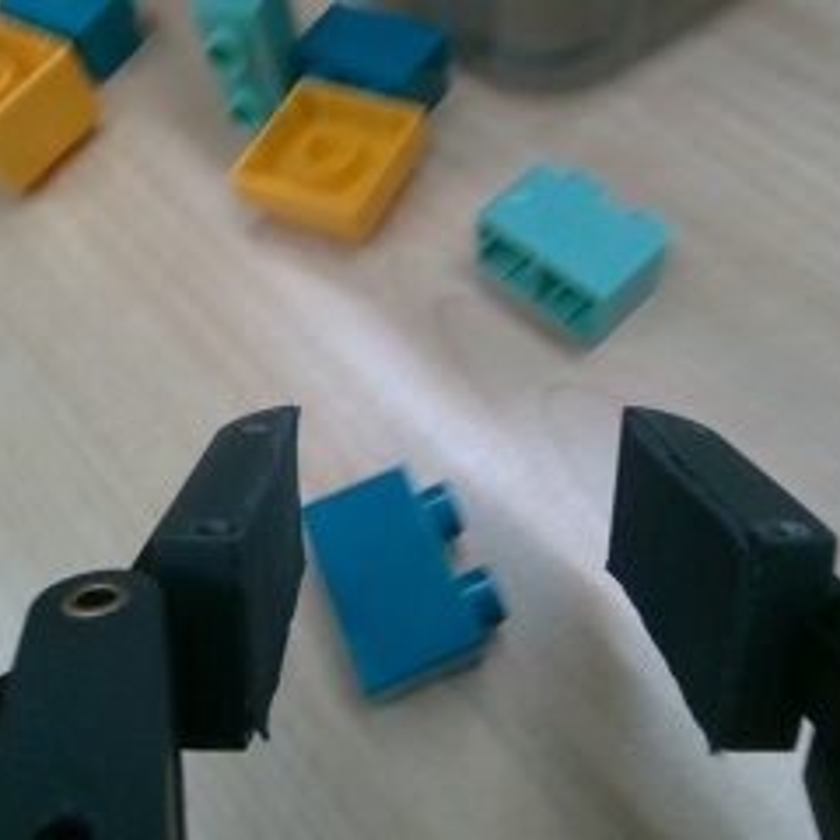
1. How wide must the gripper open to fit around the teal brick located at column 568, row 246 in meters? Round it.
0.03m
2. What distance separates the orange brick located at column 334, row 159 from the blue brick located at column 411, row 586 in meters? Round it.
0.10m
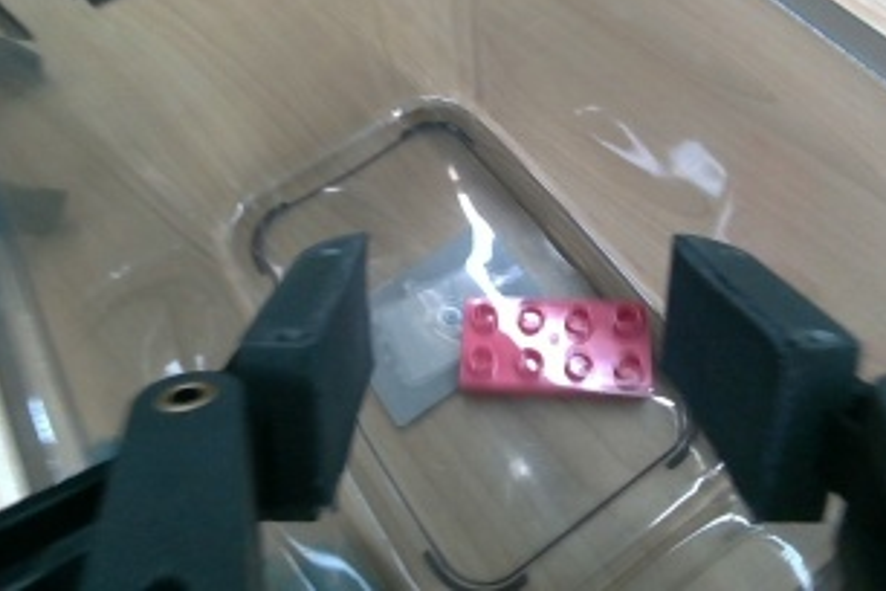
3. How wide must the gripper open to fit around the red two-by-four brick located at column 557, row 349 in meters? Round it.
0.03m
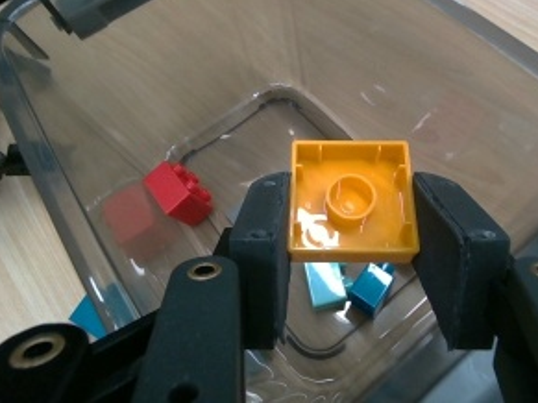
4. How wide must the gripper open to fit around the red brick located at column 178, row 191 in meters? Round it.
0.03m
